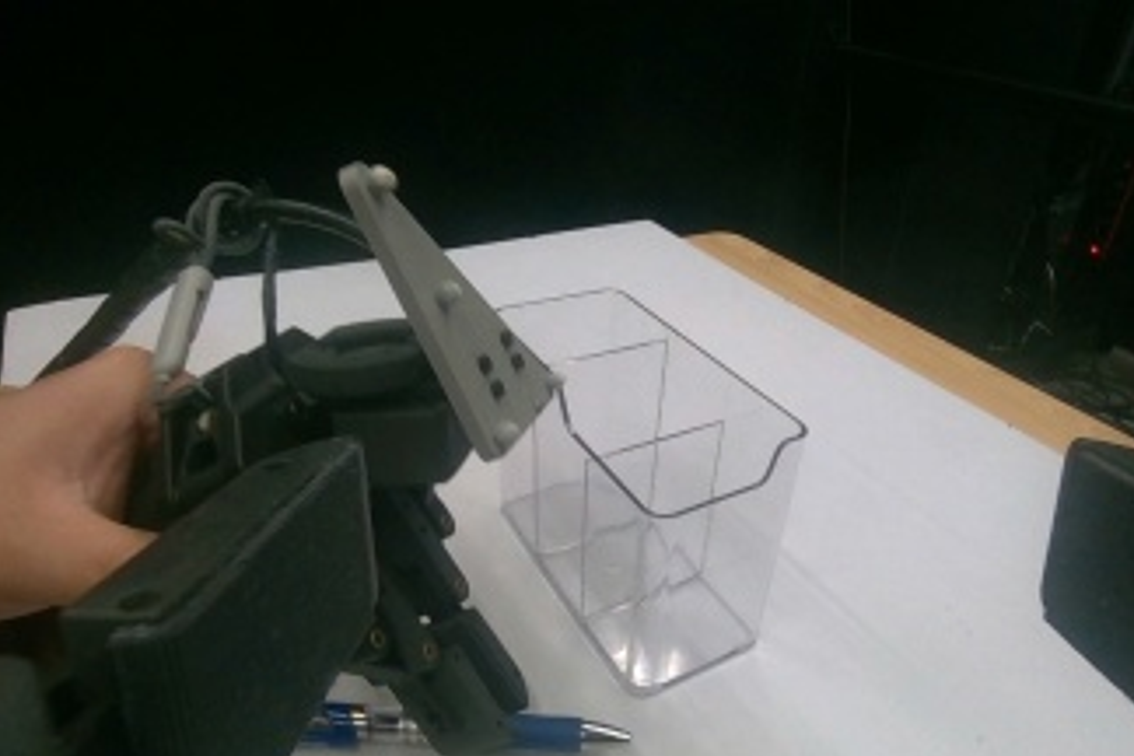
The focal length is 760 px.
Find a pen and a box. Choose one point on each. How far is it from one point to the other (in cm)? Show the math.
Pen: at (348, 726), depth: about 25.3 cm
Box: at (652, 467), depth: about 27.8 cm
Gap across the image: about 13.3 cm
Depth gap = 27.8 - 25.3 = 2.5 cm
Distance = sqrt(gap across the image^2 + depth gap^2) = sqrt(13.3^2 + 2.5^2) = 13.5 cm
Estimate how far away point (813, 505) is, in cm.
38.0
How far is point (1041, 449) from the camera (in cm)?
43.4
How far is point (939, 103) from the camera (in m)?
1.48
